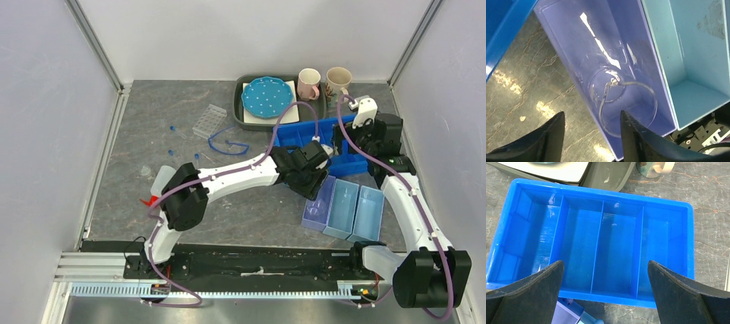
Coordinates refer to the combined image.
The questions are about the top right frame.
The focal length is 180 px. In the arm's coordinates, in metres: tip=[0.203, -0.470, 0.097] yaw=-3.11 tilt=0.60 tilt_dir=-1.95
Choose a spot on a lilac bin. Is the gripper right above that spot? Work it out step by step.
Lilac bin: pixel (582, 31)
Spot straight below the gripper: (589, 110)
Gap right in the picture ≈ 0.009 m (as if seen from straight overhead; perspective puts the point's pixel left of the landing spot)
Gap up in the picture ≈ 0.065 m
Picture right, in the arm's axes = (cos(yaw), sin(yaw)) = (cos(-3.11), sin(-3.11)) = (-1.000, -0.032)
Picture up, in the arm's axes = (-sin(yaw), cos(yaw)) = (0.032, -1.000)
Move = gap right × picture right + gap up × picture up = 0.009 × (-1.000, -0.032) + 0.065 × (0.032, -1.000) = (-0.007, -0.065) m
New position = tip + move = (0.203, -0.470) + (-0.007, -0.065) = (0.196, -0.535) m
Length of the move = √((-0.007)² + (-0.065)²) = 0.065 m
Lined up (within 0.02 m)? 0.065 ≥ 0.02, so no
